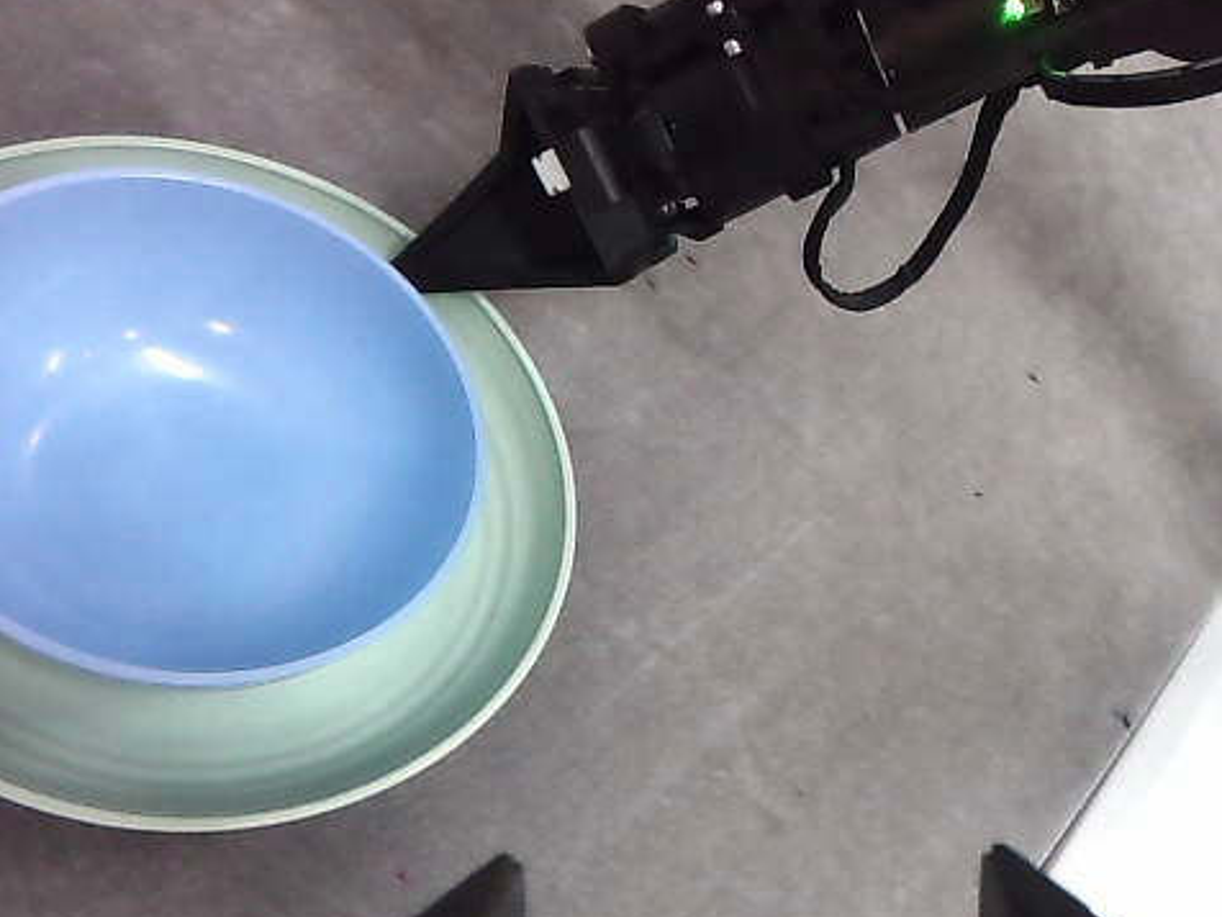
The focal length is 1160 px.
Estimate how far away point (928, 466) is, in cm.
47.2
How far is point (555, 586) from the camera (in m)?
0.332
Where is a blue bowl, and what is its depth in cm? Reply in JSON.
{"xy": [204, 463], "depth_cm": 32.0}
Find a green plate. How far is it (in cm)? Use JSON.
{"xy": [73, 743], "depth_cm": 27.1}
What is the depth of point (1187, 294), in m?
0.610
